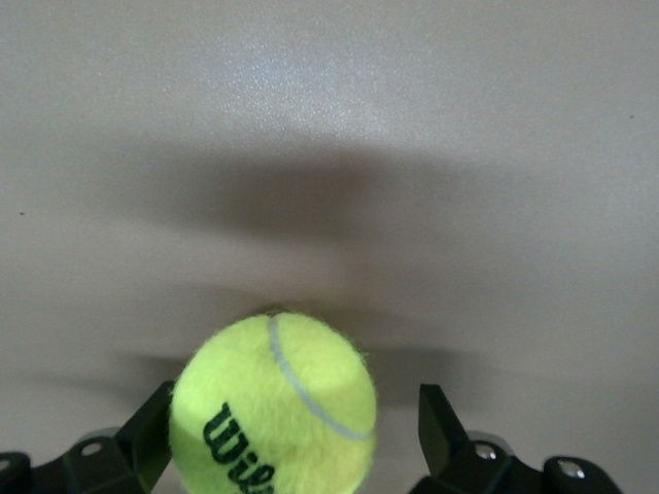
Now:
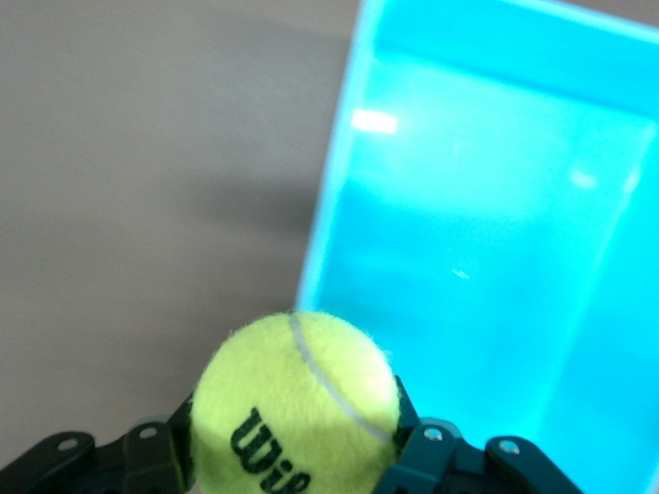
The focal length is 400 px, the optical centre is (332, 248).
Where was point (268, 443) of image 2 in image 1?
moved
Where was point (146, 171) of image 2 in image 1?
[572, 352]
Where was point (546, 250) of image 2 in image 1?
out of view
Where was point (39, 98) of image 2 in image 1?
[409, 234]
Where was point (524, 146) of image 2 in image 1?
out of view
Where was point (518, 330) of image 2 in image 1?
out of view
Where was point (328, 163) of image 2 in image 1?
out of view
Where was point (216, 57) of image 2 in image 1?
out of view
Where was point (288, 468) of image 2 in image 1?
moved
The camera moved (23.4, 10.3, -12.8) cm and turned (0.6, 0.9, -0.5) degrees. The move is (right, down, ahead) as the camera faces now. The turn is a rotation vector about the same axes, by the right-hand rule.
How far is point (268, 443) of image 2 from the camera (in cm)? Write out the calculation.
Match in image 1: it moved, so can't triangulate
Depth by eye ≈ 10.8 cm
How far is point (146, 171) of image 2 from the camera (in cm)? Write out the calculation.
Match in image 1: (572, 352)
Lens distortion: small
With the camera's turn undone = (572, 352) rotated by (-0.6, -0.9, 0.5) degrees = (563, 358)
Shift in x = 563 - 146 = 417 px
Pixels from centre = 563 - 332 = 231 px
Depth = (focal length × move right - pixels from centre × move ahead) / shift = (400 × 23.4 - 231 × (-12.8)) / 417 = (9360 - (-2956.8)) / 417 = 12316.8 / 417 = 29.5 cm
